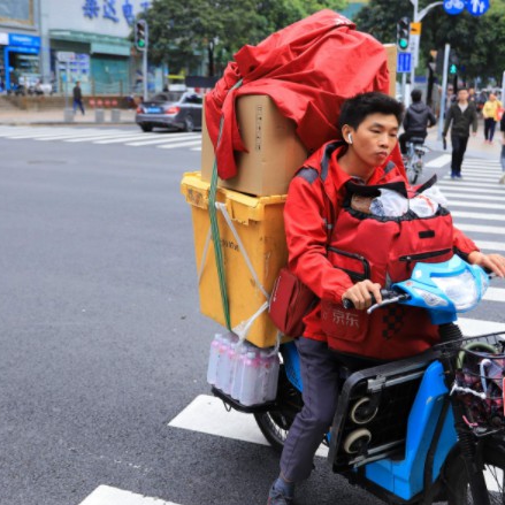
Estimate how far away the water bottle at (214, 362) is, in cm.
353.7
